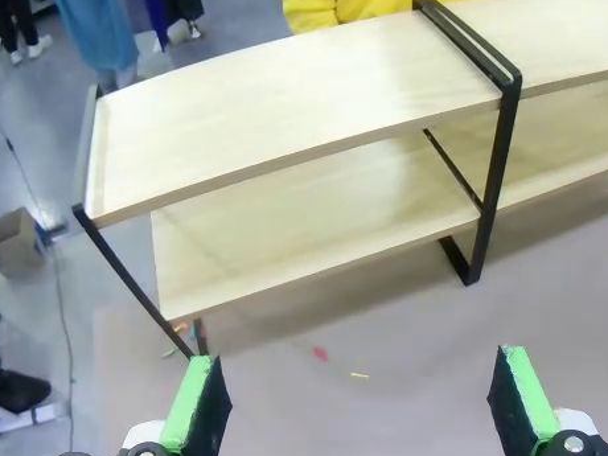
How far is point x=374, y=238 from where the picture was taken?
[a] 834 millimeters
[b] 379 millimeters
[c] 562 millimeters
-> [c] 562 millimeters
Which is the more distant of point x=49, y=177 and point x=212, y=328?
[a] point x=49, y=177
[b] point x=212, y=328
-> [a] point x=49, y=177
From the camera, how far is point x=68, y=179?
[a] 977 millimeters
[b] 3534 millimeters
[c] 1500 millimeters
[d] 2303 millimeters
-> [d] 2303 millimeters
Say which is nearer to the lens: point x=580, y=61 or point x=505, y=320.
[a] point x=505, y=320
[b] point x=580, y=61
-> [b] point x=580, y=61
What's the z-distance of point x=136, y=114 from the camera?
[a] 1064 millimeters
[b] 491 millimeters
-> [b] 491 millimeters
